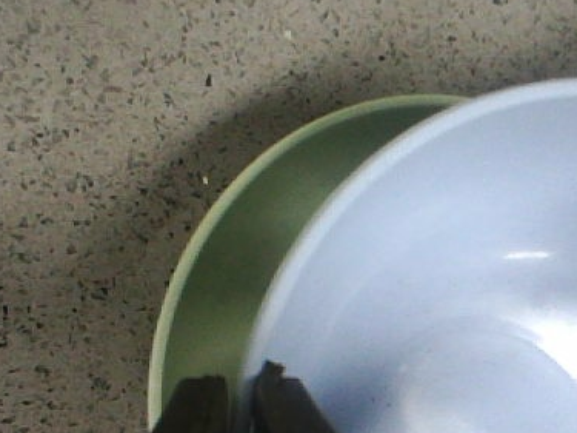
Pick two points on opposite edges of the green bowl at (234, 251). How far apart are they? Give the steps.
True size ~ 7.7 cm
Edge pixels: (148, 395), (376, 101)
Size in the image = sqrt((376 - 148)**2 + (395 - 101)**2) = 372 px
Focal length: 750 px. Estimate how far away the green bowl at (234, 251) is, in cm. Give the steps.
Distance = focal length * true size / size in the image = 750 * 7.7 / 372 = 15.5 cm
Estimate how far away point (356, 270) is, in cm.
14.4
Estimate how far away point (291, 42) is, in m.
0.224
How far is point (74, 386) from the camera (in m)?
0.203
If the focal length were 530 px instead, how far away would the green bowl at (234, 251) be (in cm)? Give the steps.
Distance = focal length * true size / size in the image = 530 * 7.7 / 372 = 11.0 cm
